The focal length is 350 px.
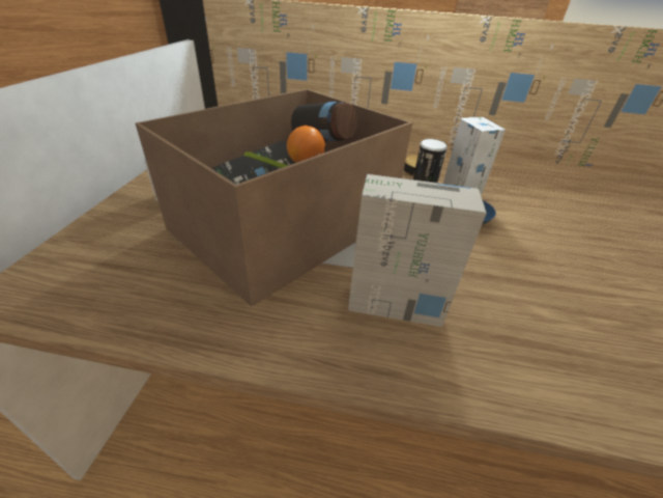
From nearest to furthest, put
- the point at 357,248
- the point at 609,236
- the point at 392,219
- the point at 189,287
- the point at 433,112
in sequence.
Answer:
the point at 392,219 < the point at 357,248 < the point at 189,287 < the point at 609,236 < the point at 433,112

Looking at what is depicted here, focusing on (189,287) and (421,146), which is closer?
(189,287)

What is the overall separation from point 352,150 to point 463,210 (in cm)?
22.5

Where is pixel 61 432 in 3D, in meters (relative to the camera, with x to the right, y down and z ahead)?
(-0.640, 0.433, 0.819)

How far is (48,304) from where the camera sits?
1.809 ft

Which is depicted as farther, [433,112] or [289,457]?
[433,112]

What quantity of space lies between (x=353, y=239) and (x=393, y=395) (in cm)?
33.3

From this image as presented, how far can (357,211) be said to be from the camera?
0.672 meters

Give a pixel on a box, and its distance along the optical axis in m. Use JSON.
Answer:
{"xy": [412, 247], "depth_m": 0.473}

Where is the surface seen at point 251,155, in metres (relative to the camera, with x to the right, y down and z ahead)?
(-0.133, -0.155, 0.571)

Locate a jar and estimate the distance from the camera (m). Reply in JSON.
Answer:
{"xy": [327, 119], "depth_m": 0.655}

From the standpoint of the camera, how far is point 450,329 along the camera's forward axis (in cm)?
55.4

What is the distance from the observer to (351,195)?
631mm

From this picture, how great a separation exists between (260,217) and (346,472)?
0.817 metres

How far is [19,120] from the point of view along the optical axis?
24.40 inches

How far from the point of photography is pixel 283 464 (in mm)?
958

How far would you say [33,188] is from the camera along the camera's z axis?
26.16 inches

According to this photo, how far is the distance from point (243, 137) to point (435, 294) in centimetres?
52.3

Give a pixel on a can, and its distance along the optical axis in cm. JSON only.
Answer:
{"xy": [429, 161], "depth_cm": 85.0}

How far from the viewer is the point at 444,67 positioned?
1083 mm
